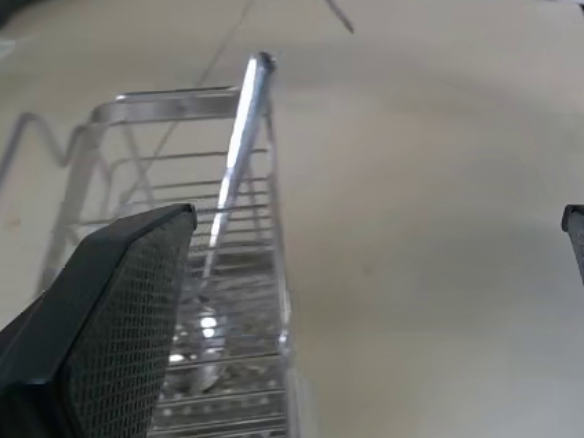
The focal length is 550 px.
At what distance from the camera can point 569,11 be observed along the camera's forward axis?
2.083ft

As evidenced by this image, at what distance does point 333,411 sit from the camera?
0.29 metres

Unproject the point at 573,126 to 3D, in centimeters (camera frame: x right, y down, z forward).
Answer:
(24.3, -8.0, 45.0)

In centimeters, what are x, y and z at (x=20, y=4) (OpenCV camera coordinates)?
(-31.2, -24.7, 63.0)

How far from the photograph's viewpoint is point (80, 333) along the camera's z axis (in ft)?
0.21

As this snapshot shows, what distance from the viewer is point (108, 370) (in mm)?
69

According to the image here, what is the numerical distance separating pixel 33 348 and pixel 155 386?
0.082 ft

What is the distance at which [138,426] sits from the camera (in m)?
0.08

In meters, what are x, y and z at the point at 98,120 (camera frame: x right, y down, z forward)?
(-0.085, -0.044, 0.245)

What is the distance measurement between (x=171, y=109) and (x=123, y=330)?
7.42 inches

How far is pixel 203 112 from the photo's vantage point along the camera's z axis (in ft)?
0.82

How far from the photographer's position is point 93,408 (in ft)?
0.22

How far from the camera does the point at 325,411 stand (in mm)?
291

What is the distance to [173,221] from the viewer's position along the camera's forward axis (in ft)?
0.31
